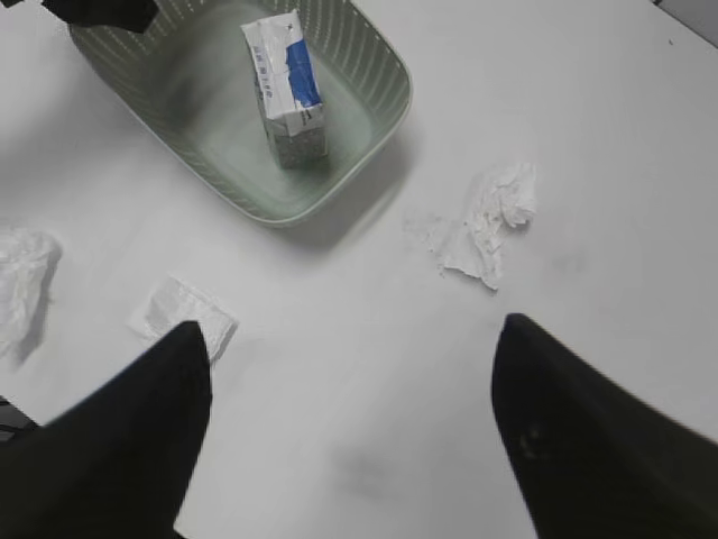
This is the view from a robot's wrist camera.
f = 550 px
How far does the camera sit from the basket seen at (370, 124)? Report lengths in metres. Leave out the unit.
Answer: 0.435
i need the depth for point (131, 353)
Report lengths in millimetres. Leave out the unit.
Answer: 410
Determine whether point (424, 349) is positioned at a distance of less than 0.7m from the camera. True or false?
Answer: True
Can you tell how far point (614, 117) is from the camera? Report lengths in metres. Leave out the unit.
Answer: 0.442
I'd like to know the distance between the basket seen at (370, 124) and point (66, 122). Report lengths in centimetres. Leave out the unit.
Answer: 23.5
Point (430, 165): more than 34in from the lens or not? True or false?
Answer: False
